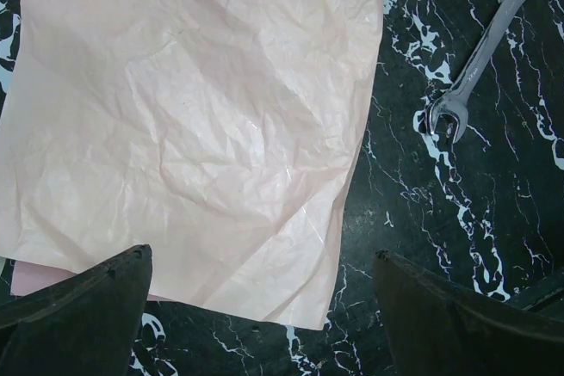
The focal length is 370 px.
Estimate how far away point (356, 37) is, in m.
0.279
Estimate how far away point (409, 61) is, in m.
0.343
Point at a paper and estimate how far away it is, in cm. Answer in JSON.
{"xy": [180, 133], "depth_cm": 26.7}
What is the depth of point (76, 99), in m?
0.275
